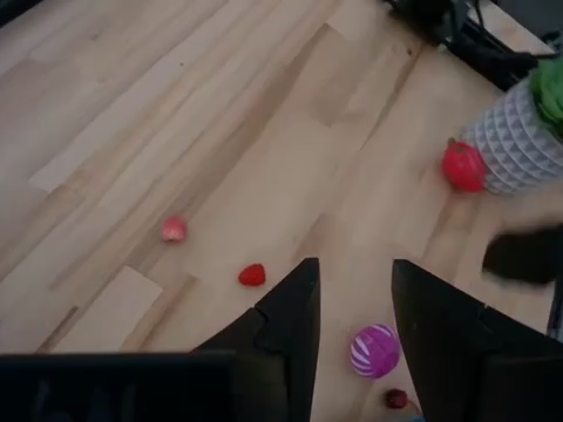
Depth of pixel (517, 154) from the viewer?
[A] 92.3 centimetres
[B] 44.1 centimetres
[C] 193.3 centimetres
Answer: [B]
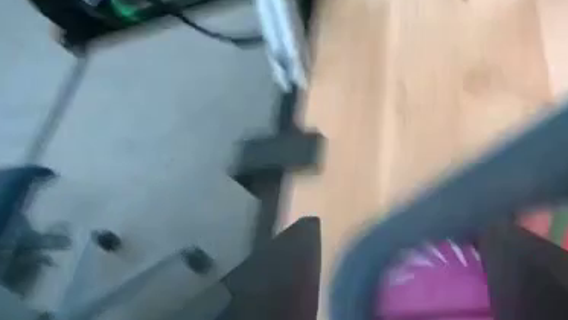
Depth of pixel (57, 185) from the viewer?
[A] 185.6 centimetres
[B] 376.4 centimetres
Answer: [A]
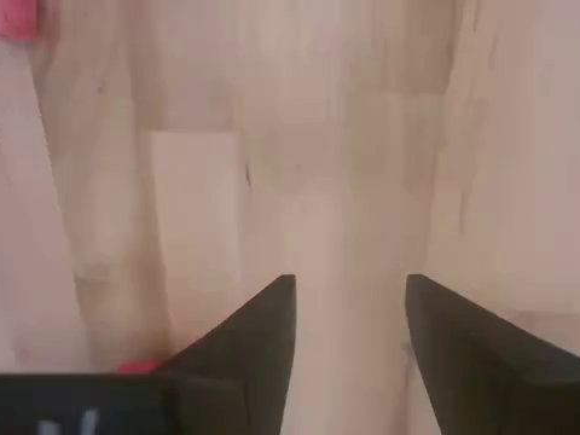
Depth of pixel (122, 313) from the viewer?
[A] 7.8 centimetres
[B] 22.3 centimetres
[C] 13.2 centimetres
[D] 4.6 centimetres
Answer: [B]
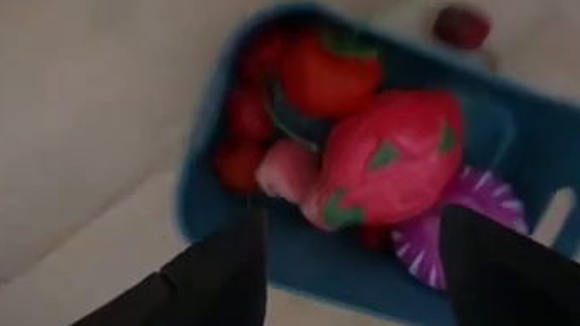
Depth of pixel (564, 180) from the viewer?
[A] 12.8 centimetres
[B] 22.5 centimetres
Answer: [B]
